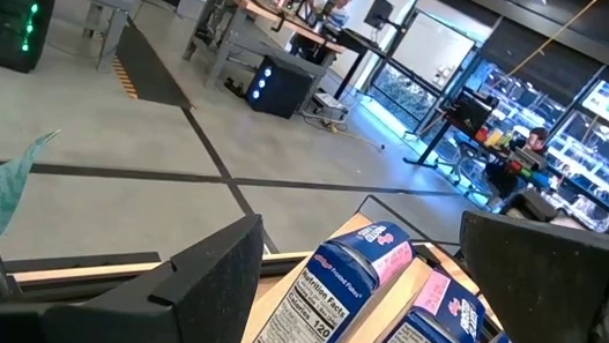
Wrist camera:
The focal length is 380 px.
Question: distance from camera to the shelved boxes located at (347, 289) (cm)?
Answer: 20.9 cm

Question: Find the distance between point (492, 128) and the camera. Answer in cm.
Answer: 345.2 cm

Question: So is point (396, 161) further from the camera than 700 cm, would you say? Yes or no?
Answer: No

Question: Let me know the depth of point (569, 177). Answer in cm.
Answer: 326.4 cm

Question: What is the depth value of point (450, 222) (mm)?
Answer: 3036 mm

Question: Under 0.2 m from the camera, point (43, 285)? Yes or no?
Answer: No

